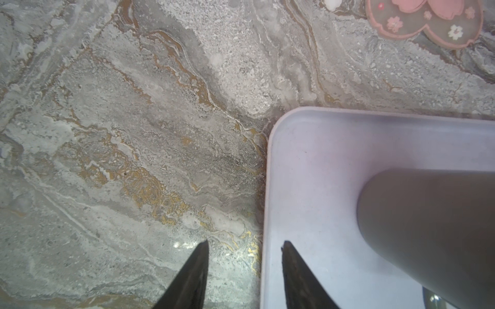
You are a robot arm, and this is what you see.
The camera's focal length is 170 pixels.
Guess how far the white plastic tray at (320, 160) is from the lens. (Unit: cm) 15.8 cm
